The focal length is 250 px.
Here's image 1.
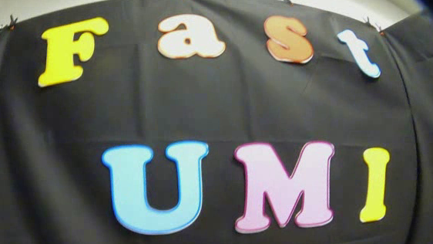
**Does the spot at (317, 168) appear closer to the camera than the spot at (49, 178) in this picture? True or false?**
false

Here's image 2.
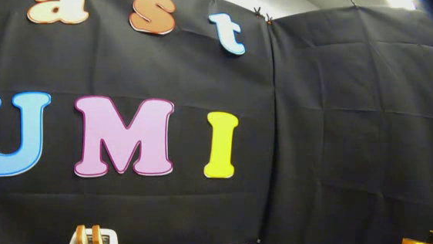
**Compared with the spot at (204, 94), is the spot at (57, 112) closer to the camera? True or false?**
true

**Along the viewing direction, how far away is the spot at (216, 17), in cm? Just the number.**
115.6

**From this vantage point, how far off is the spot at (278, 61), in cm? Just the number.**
130.5

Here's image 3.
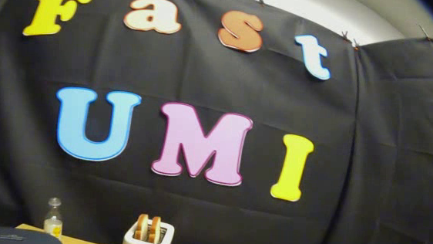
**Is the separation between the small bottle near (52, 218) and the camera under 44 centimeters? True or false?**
false

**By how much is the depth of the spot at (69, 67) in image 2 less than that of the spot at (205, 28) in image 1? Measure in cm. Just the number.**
17.8

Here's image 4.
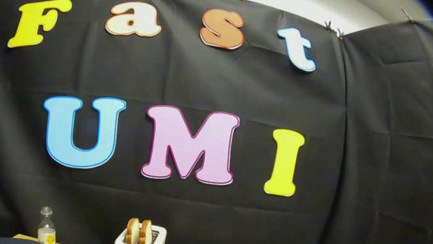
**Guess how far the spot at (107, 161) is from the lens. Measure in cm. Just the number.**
83.6

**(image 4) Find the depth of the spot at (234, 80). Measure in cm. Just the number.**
104.3

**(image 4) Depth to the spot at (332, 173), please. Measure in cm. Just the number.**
108.2

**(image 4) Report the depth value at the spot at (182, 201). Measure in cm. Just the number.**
87.1

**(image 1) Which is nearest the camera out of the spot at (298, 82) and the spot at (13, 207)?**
spot at (13, 207)

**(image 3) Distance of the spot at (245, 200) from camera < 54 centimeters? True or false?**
false

